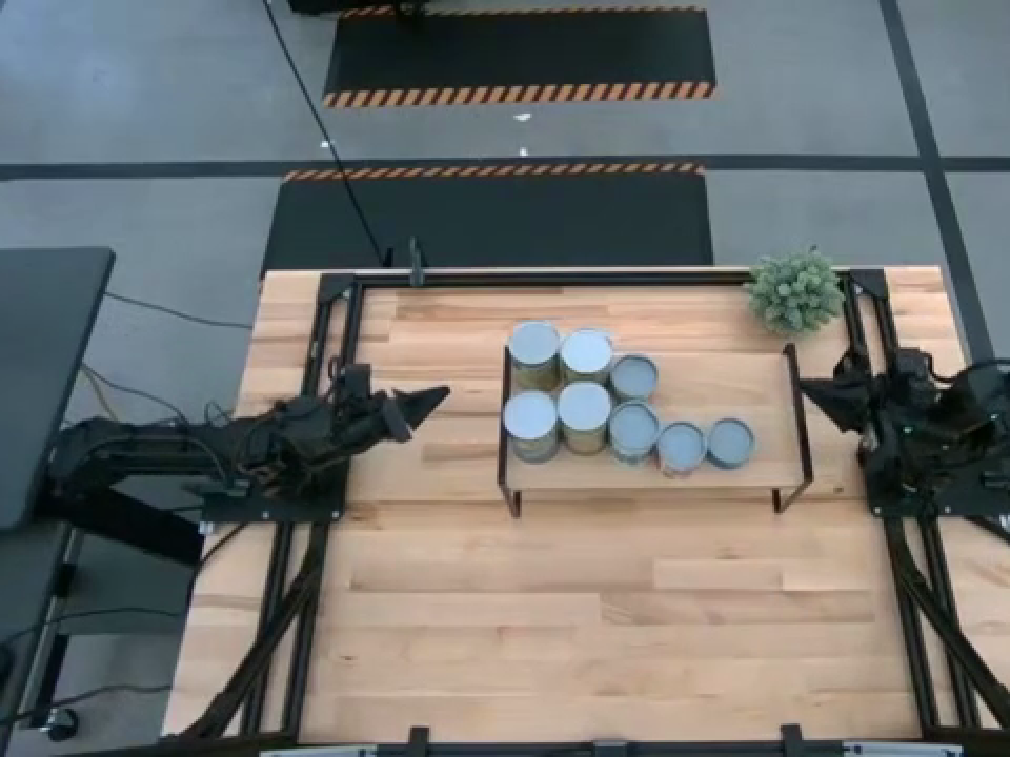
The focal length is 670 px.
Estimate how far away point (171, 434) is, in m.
0.841
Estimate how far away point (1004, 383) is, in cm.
74.4
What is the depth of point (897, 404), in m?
0.775
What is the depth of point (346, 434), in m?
0.871
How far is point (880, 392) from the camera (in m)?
0.799
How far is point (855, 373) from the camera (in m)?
0.807
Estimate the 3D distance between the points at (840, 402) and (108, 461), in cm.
90.4
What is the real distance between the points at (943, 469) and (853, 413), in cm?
21.9
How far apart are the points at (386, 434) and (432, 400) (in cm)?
7.7
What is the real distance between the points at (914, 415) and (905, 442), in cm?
15.2
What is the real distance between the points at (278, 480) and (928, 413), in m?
0.835
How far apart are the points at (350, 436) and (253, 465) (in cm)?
12.0
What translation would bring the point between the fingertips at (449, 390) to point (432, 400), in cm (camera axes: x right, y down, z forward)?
-1.9, 1.4, -2.1
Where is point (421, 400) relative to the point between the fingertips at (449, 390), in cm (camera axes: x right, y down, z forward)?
-3.1, 1.4, -2.9
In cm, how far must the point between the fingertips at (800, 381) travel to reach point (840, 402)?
5.3
